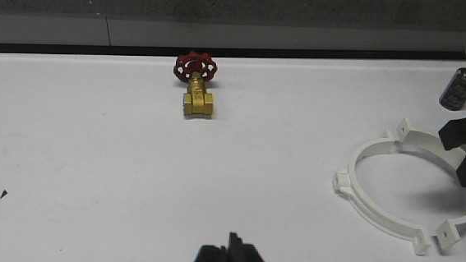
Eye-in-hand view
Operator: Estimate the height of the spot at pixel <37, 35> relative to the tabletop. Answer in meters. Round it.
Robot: 0.02
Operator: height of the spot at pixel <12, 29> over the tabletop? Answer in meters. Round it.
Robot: 0.03
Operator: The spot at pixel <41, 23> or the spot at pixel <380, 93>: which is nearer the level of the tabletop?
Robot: spot at pixel <380, 93>
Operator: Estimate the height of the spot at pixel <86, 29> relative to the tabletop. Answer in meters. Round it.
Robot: 0.03
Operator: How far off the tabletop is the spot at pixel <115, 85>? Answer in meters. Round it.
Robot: 0.00
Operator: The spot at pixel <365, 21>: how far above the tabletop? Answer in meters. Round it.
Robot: 0.05
